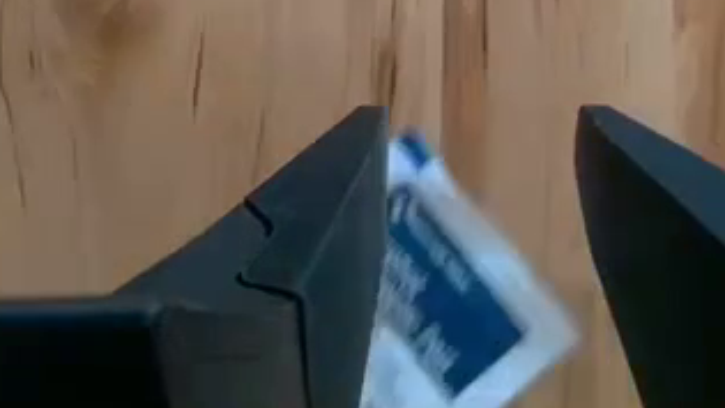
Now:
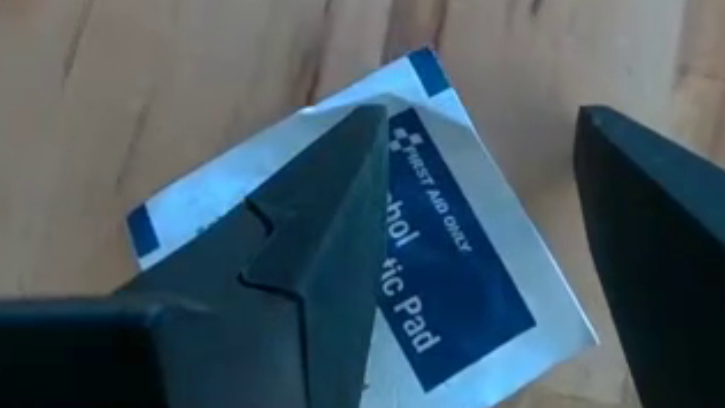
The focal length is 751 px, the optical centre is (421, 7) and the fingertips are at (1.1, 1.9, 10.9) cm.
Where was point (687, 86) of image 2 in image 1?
[685, 34]
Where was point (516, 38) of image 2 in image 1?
[545, 18]
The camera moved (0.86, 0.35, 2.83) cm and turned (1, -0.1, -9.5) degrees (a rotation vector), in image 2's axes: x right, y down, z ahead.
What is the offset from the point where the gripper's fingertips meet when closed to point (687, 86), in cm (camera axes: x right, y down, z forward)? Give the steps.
Match in image 1: (685, 34)
Lens distortion: small
Corrected for the turn = (685, 34) rotated by (-1, 0.1, 9.5) degrees = (678, 91)
Parallax in x = 678 - 687 = -9 px, too small to triangulate
Depth by eye: about 11.5 cm
Right of the camera = (x - centre x) * depth / focal length = (687 - 421) * 11.5 / 751 = 4.1 cm
Down from the camera = (y - centre y) * depth / focal length = (86 - 7) * 11.5 / 751 = 1.2 cm
Offset = (right, down, depth) - fingertips = (4.1, 1.2, 11.5) - (1.1, 1.9, 10.9) = (3.0, -0.7, 0.6) cm
Would the fingertips close on that exact spot? maybe
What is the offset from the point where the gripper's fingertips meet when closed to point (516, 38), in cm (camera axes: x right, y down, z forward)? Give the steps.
Match in image 1: (545, 18)
Lens distortion: small
Corrected for the turn = (545, 18) rotated by (-1, 0.1, 9.5) degrees = (542, 52)
Parallax in x = 542 - 516 = 26 px
Pixels from centre = 542 - 421 = 121 px
Depth = (focal length * move right - pixels from centre * move ahead) / parallax = (751 * 0.86 - 121 * 2.83) / 26 = (645.86 - 342.43) / 26 = 303.43 / 26 = 11.7 cm
Right of the camera = (x - centre x) * depth / focal length = (516 - 421) * 11.7 / 751 = 1.5 cm
Down from the camera = (y - centre y) * depth / focal length = (38 - 7) * 11.7 / 751 = 0.5 cm
Offset = (right, down, depth) - fingertips = (1.5, 0.5, 11.7) - (1.1, 1.9, 10.9) = (0.4, -1.4, 0.8) cm
Would the fingertips close on that exact spot? maybe
